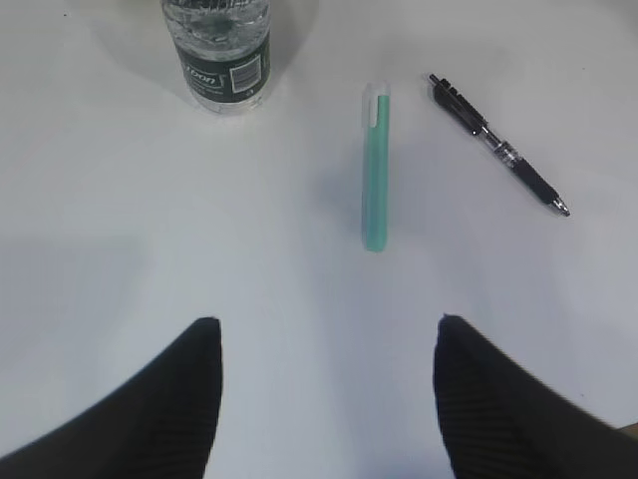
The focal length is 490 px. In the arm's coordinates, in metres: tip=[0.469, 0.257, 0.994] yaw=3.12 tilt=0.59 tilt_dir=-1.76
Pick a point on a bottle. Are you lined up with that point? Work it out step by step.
Bottle: pixel (220, 35)
Going straight down, the gripper lands at: (289, 337)
Gap right in the image ≈ -0.044 m
Gap up in the image ≈ 0.159 m
Image right, in the arm's axes = (cos(yaw), sin(yaw)) = (cos(3.12), sin(3.12)) = (-1.000, 0.022)
Image up, in the arm's axes = (-sin(yaw), cos(yaw)) = (-0.022, -1.000)
Move = gap right × image right + gap up × image up = -0.044 × (-1.000, 0.022) + 0.159 × (-0.022, -1.000) = (0.041, -0.160) m
New position = tip + move = (0.469, 0.257) + (0.041, -0.160) = (0.510, 0.097) m
Length of the move = √(0.041² + (-0.160)²) = 0.165 m
Lined up (within 0.02 m)? 0.165 ≥ 0.02, so no
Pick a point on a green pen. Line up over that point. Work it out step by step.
Green pen: pixel (377, 94)
Going straight down, the gripper lands at: (289, 337)
Gap right in the image ≈ 0.064 m
Gap up in the image ≈ 0.182 m
Image right, in the arm's axes = (cos(yaw), sin(yaw)) = (cos(3.12), sin(3.12)) = (-1.000, 0.022)
Image up, in the arm's axes = (-sin(yaw), cos(yaw)) = (-0.022, -1.000)
Move = gap right × image right + gap up × image up = 0.064 × (-1.000, 0.022) + 0.182 × (-0.022, -1.000) = (-0.068, -0.181) m
New position = tip + move = (0.469, 0.257) + (-0.068, -0.181) = (0.401, 0.076) m
Length of the move = √((-0.068)² + (-0.181)²) = 0.193 m
Lined up before the move (within 0.02 m)? 0.193 ≥ 0.02, so no
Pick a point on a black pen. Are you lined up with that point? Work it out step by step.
Black pen: pixel (446, 95)
Going straight down, the gripper lands at: (289, 337)
Gap right in the image ≈ 0.116 m
Gap up in the image ≈ 0.181 m
Image right, in the arm's axes = (cos(yaw), sin(yaw)) = (cos(3.12), sin(3.12)) = (-1.000, 0.022)
Image up, in the arm's axes = (-sin(yaw), cos(yaw)) = (-0.022, -1.000)
Move = gap right × image right + gap up × image up = 0.116 × (-1.000, 0.022) + 0.181 × (-0.022, -1.000) = (-0.120, -0.178) m
New position = tip + move = (0.469, 0.257) + (-0.120, -0.178) = (0.349, 0.079) m
Length of the move = √((-0.120)² + (-0.178)²) = 0.215 m
Lined up (within 0.02 m)? 0.215 ≥ 0.02, so no
